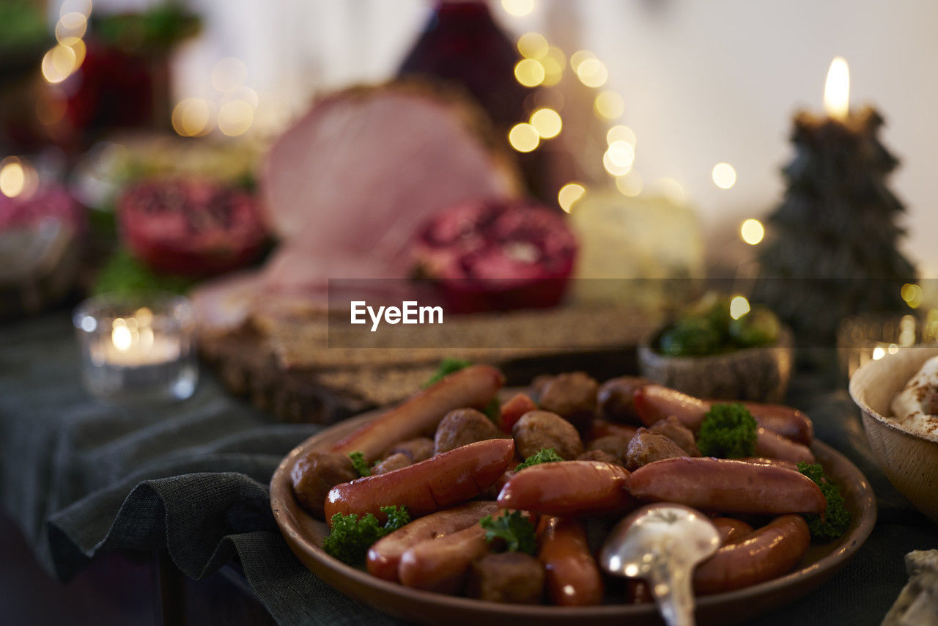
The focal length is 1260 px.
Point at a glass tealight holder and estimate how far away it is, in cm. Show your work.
Pixel: (137, 347)
Edge pixels: (72, 322), (198, 367)
Apparent size = sqrt((198 - 72)**2 + (367 - 322)**2) = 134 px
Physical size ~ 7.6 cm
Depth = focal length * physical size / apparent size = 1260 * 7.6 / 134 = 71.5 cm
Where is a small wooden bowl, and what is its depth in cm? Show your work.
Pixel: (724, 371)
Edge pixels: (640, 369), (790, 371)
Apparent size = sqrt((790 - 640)**2 + (371 - 369)**2) = 150 px
Physical size ~ 7.3 cm
Depth = focal length * physical size / apparent size = 1260 * 7.3 / 150 = 61.3 cm
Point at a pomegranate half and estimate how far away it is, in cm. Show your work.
Pixel: (496, 254)
Edge pixels: (414, 253), (575, 256)
Apparent size = sqrt((575 - 414)**2 + (256 - 253)**2) = 161 px
Physical size ~ 9.7 cm
Depth = focal length * physical size / apparent size = 1260 * 9.7 / 161 = 75.9 cm
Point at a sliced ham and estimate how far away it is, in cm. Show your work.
Pixel: (358, 194)
Edge pixels: (198, 312), (465, 113)
Apparent size = sqrt((465 - 198)**2 + (312 - 113)**2) = 333 px
Physical size ~ 22.5 cm
Depth = focal length * physical size / apparent size = 1260 * 22.5 / 333 = 85.1 cm
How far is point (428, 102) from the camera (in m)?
0.83
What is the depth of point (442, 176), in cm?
83.5
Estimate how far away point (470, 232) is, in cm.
77.3
